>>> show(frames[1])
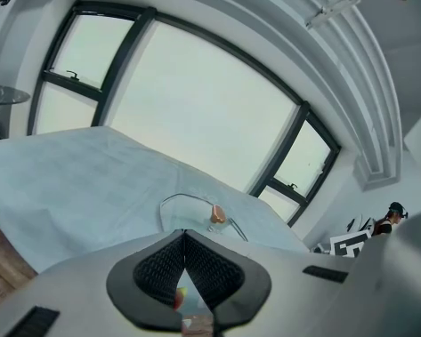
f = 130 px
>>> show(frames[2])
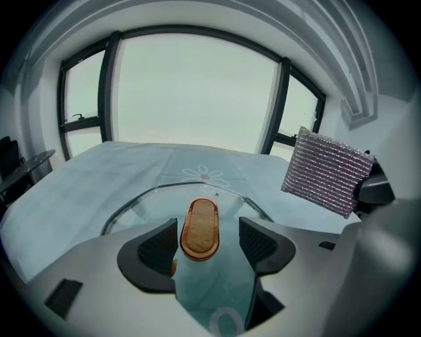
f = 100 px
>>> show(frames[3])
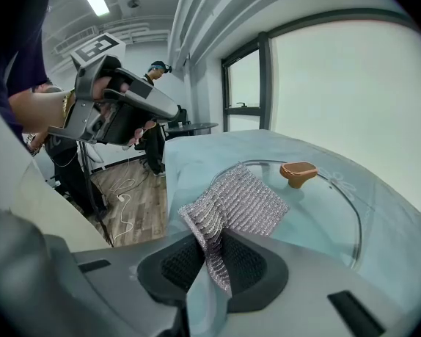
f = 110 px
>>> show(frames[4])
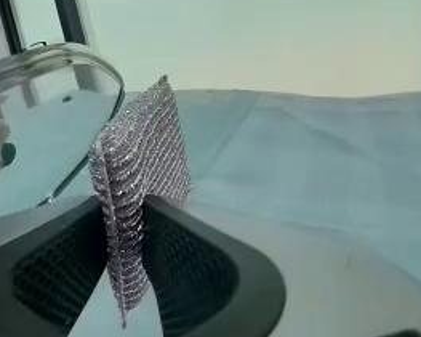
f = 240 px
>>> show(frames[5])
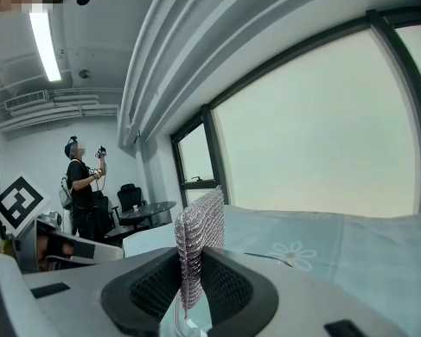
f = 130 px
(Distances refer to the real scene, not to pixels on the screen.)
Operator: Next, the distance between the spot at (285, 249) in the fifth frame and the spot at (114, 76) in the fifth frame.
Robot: 331.1 centimetres.
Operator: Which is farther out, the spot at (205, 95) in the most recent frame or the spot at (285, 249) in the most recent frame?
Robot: The spot at (205, 95) in the most recent frame.
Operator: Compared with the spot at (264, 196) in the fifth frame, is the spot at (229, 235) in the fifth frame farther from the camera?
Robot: No.
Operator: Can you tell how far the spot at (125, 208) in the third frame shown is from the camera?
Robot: 113.6 centimetres.
